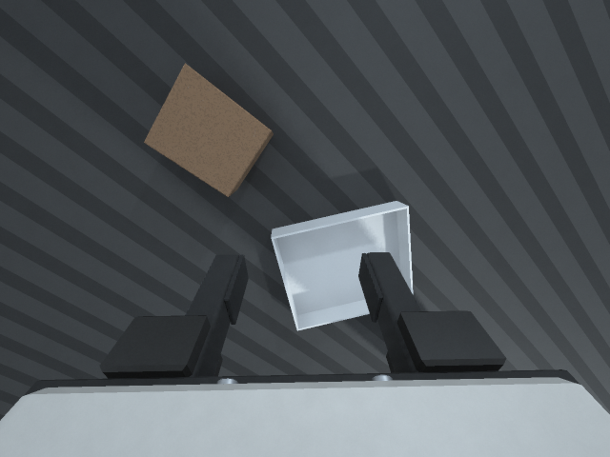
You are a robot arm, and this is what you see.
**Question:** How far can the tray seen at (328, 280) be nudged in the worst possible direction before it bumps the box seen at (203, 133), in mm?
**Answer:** ~54 mm

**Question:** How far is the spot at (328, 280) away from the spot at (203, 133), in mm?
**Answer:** ~196 mm

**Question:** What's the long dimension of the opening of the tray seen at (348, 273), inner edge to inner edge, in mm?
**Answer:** ~135 mm

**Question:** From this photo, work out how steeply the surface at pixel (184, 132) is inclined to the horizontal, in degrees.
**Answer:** ~0°

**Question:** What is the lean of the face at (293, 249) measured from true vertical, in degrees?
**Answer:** ~90°

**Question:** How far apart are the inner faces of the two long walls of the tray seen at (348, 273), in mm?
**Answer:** ~115 mm

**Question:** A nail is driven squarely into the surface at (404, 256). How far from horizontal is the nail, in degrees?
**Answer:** ~1°

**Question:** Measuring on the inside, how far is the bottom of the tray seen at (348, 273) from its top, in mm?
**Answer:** ~23 mm

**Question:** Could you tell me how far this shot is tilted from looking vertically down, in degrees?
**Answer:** ~20°

